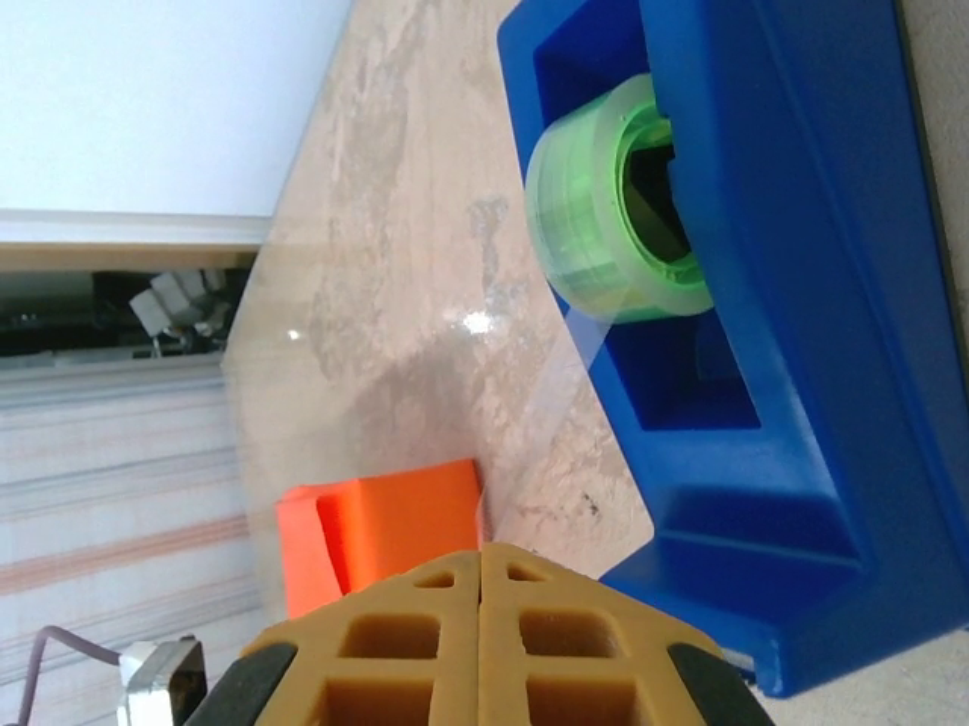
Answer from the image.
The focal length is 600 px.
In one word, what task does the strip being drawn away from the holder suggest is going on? Pulling
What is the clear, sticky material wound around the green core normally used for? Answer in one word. Sticking
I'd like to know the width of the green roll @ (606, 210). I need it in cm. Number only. 2.6
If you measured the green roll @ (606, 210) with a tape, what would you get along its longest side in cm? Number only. 4.1
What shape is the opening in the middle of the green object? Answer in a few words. Round, like a circle
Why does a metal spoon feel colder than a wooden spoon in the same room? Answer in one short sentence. Metal conducts heat away from your hand faster than wood does.
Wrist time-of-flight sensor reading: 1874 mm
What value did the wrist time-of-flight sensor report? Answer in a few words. 1874 mm
